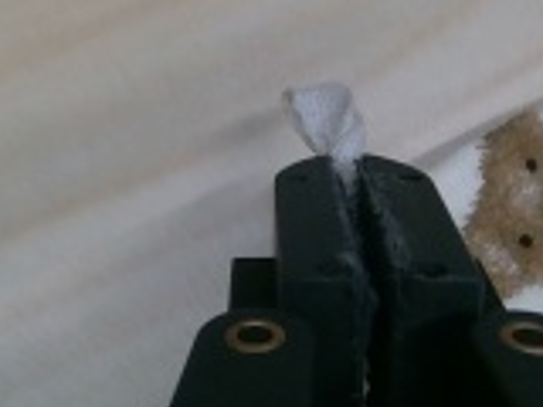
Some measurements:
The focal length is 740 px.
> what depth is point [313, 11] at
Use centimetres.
15 cm
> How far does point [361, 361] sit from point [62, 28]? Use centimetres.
10 cm
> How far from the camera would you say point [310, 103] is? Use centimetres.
13 cm
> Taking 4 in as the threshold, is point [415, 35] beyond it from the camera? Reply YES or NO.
YES
